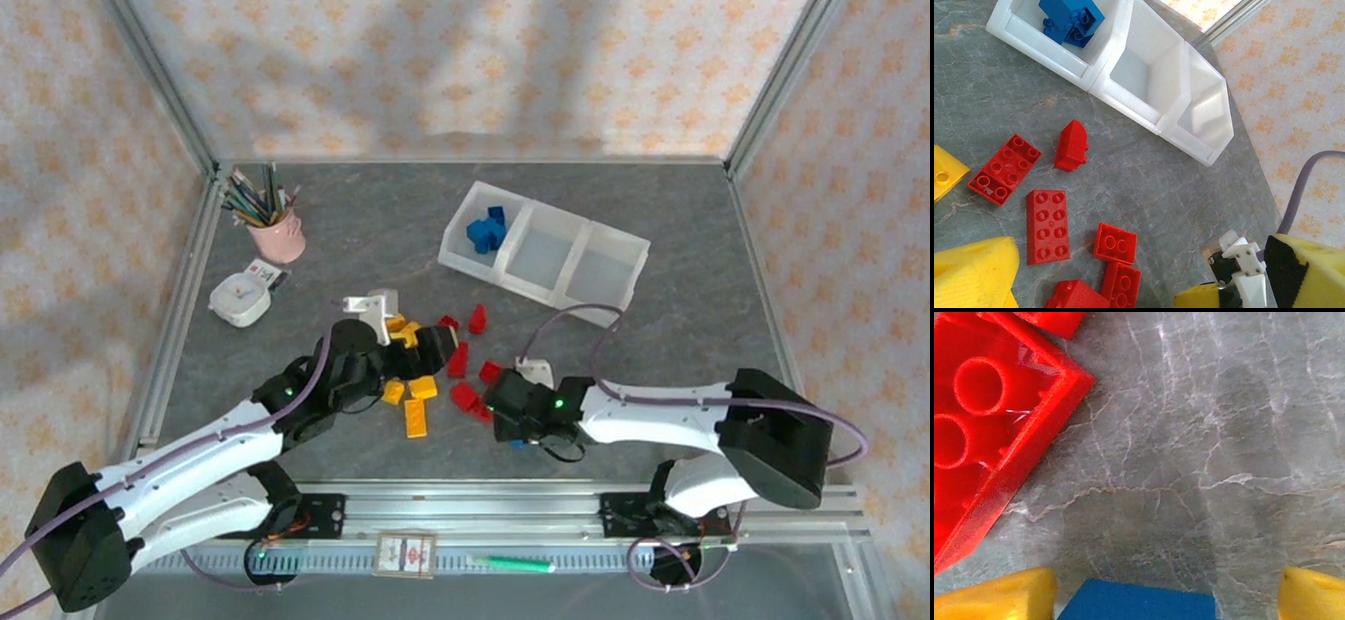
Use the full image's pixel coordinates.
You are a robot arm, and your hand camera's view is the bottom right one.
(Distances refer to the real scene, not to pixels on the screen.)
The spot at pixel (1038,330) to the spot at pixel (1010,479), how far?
About 1.6 in.

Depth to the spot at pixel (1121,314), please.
About 3.7 in.

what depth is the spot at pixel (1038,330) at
About 3.7 in.

